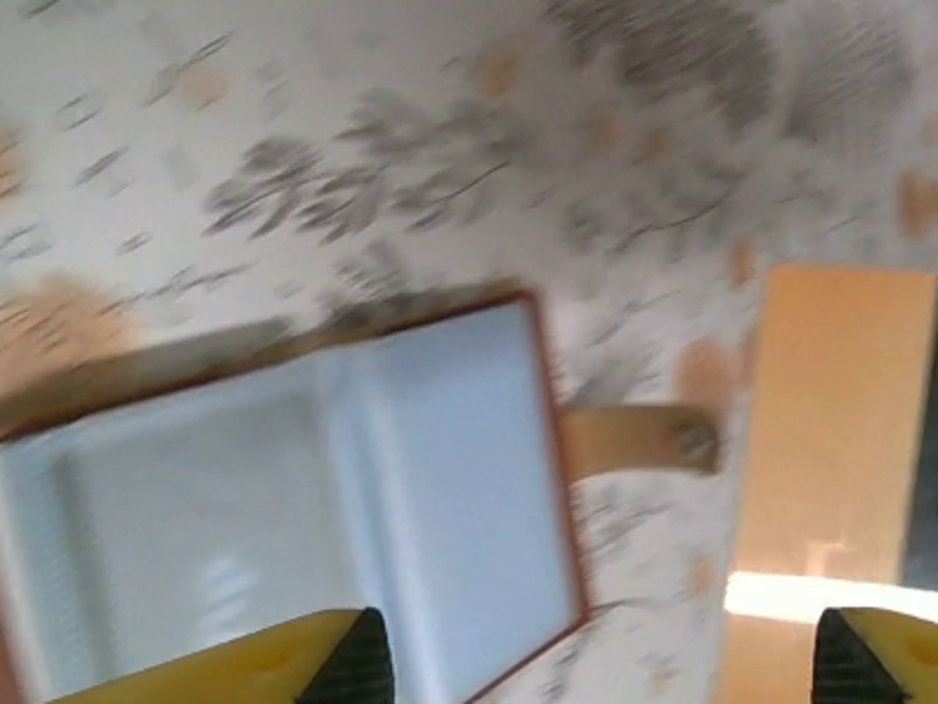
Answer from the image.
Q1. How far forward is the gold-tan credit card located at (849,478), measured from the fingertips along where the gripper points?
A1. ~0.069 metres

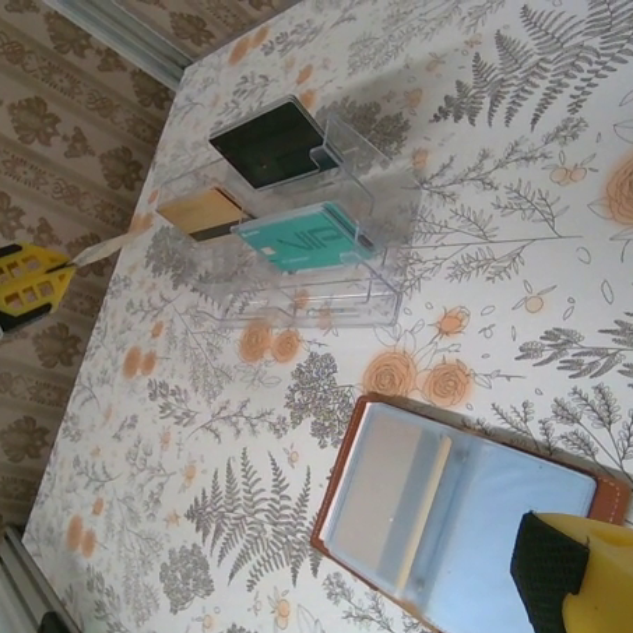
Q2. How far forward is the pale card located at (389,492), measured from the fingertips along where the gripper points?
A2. ~0.175 metres

